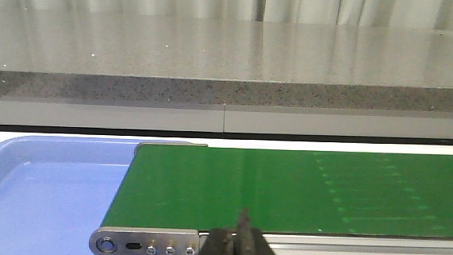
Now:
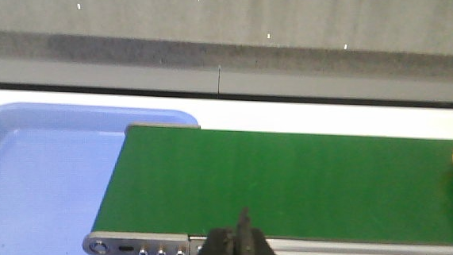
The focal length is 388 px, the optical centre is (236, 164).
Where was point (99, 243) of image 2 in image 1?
[106, 240]
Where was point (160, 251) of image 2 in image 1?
[169, 247]
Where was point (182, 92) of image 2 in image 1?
[189, 131]
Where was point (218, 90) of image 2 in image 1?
[223, 129]
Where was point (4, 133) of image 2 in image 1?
[14, 163]
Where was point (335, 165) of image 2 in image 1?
[343, 175]
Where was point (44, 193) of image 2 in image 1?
[50, 214]
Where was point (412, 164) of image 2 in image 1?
[420, 175]
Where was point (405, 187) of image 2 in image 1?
[416, 192]
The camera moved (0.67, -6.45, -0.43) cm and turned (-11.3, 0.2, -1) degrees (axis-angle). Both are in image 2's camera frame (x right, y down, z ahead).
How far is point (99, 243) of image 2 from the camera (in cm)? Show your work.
In image 1: (106, 240)
Lens distortion: small
Without the rotation = (106, 240) rotated by (11.3, -0.2, 1) degrees = (106, 160)
Parallax in y = 160 − 243 = -83 px
Pixels from centre = 160 − 164 = -4 px
Depth = (focal length × move down − pixels from centre × move ahead) / parallax = (388 × (-6.45) − (-4) × (-0.43)) / (-83) = (-2502.6 − 1.72) / (-83) = -2504.32 / (-83) = 30.2 cm
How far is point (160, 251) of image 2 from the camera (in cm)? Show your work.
In image 1: (169, 247)
Lens distortion: small
Without the rotation = (169, 247) rotated by (11.3, -0.2, 1) degrees = (168, 168)
Parallax in y = 168 − 251 = -83 px
Pixels from centre = 168 − 164 = 4 px
Depth = (focal length × move down − pixels from centre × move ahead) / parallax = (388 × (-6.45) − 4 × (-0.43)) / (-83) = (-2502.6 − (-1.72)) / (-83) = -2500.88 / (-83) = 30.1 cm
